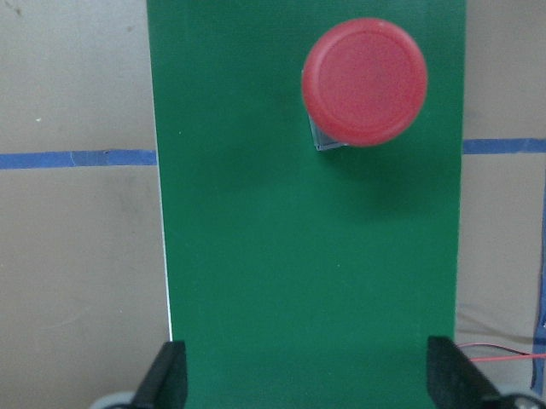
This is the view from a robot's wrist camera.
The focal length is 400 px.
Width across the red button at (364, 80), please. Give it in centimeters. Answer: 4.1 cm
